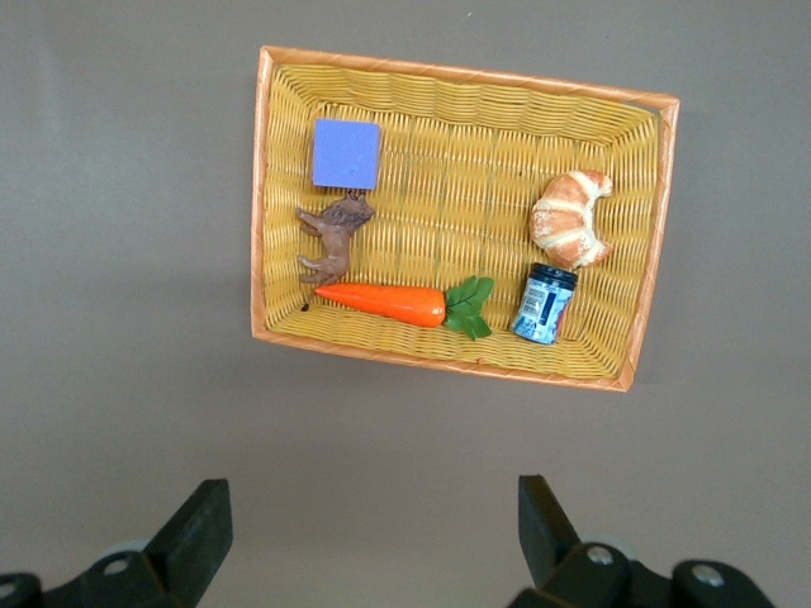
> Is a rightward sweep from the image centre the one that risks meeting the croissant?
yes
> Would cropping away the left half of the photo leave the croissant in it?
yes
